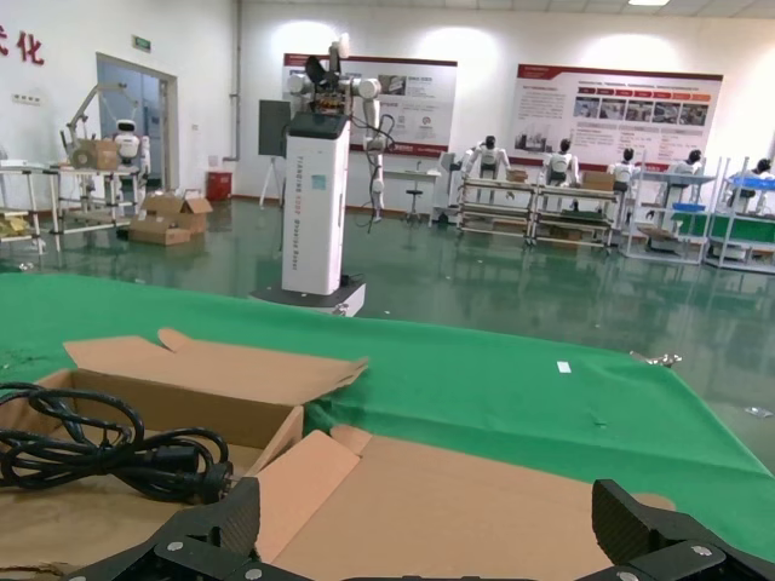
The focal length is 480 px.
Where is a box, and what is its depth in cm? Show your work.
Position in the image: (596, 180)
Edge pixels: (582, 179), (613, 183)
Size in pixels = √((613 - 582)² + (183 - 179)²) = 31 px
True size ≈ 36.1 cm
Depth = focal length × true size / size in pixels = 480 × 36.1 / 31 = 559.0 cm
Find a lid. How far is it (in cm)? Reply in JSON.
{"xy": [237, 372], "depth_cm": 56.2}
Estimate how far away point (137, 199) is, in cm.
496.9
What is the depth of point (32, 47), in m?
4.359
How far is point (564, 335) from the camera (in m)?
3.078
